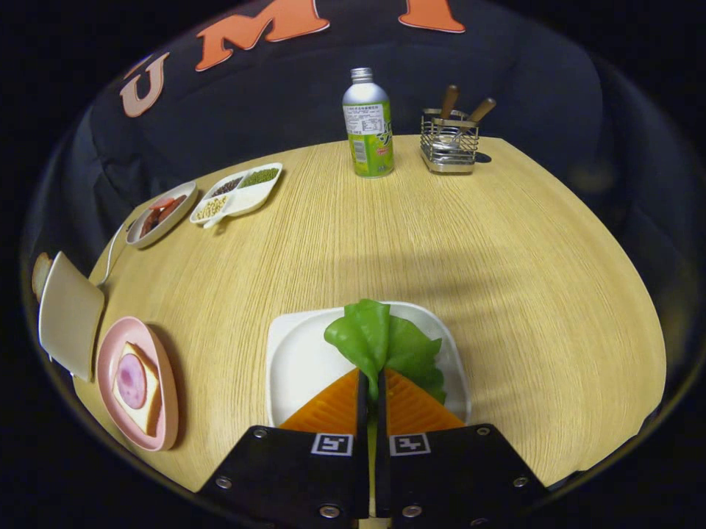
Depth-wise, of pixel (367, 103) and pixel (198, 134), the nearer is pixel (367, 103).
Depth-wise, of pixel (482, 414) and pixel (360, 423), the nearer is pixel (360, 423).
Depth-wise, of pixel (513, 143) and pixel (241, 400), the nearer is pixel (241, 400).
